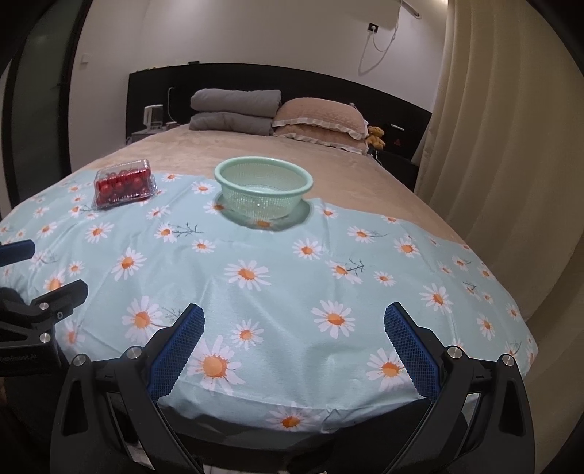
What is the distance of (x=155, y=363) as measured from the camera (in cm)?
6.0

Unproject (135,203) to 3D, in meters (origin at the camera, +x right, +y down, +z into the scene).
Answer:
(-0.350, -0.088, 0.413)

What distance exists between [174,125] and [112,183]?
1533mm

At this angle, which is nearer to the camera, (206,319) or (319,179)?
(206,319)

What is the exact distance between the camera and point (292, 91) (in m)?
1.56

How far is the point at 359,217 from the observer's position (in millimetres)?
523

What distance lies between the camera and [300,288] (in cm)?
30.7

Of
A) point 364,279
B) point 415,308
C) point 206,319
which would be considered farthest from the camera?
point 364,279

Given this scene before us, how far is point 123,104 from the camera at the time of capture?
1491 millimetres

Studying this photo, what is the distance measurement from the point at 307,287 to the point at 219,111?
59.00 inches

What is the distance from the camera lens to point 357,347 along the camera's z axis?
24.4 cm

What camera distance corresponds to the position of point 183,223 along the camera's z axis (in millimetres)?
384

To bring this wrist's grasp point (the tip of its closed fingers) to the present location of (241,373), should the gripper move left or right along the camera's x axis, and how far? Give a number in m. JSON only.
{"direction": "left", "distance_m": 0.053}

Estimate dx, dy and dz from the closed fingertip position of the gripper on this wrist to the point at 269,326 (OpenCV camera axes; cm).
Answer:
(-2.6, 6.1, 11.9)

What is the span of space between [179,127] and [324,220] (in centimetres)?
148.4

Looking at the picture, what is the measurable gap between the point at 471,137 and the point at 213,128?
1741 millimetres

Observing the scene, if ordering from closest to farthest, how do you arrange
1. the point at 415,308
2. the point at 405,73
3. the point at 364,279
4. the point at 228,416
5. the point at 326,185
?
the point at 228,416 → the point at 415,308 → the point at 364,279 → the point at 326,185 → the point at 405,73

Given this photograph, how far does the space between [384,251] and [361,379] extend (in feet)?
0.88

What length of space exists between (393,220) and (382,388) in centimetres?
44.1

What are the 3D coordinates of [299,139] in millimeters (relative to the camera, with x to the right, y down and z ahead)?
(60, -717, 1446)

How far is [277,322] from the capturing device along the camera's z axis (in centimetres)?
25.4

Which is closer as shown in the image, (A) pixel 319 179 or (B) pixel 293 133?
(A) pixel 319 179

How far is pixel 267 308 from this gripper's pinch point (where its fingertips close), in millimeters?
149

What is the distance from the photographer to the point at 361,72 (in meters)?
1.47

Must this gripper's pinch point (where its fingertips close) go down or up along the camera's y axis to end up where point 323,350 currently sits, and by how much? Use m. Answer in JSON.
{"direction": "down", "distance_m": 0.087}

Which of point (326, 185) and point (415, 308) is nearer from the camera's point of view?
point (415, 308)

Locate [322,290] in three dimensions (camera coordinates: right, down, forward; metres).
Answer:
(0.045, 0.067, 0.312)
